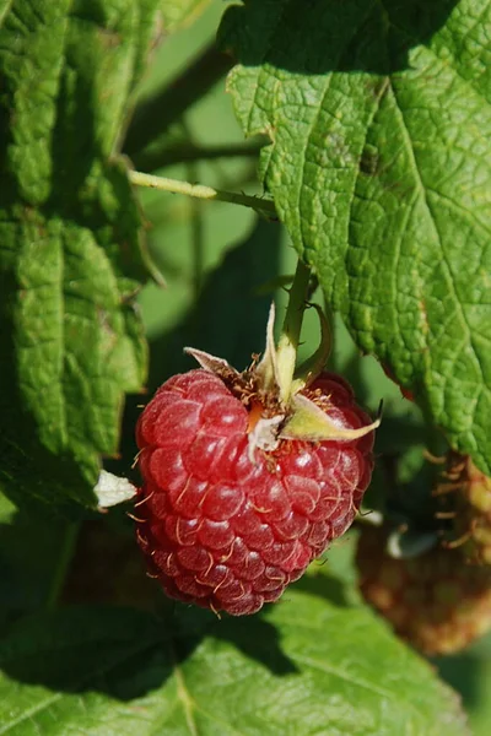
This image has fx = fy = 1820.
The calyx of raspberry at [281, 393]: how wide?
1.6cm
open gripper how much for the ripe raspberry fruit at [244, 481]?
1.9cm
